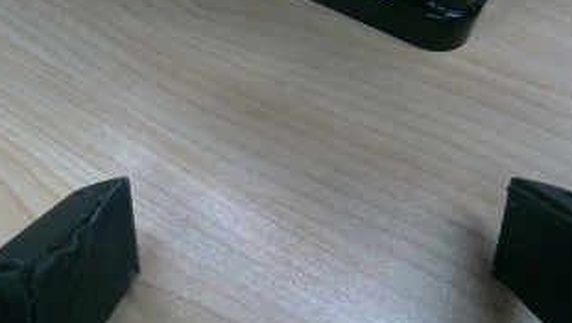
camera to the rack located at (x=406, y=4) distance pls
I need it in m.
approximately 0.12 m
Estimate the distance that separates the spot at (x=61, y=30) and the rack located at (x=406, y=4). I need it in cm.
approximately 11 cm
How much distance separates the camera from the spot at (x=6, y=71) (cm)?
approximately 13 cm
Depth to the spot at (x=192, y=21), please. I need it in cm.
approximately 14 cm
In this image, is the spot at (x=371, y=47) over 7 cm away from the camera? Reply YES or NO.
YES
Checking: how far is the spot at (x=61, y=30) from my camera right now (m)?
approximately 0.13 m
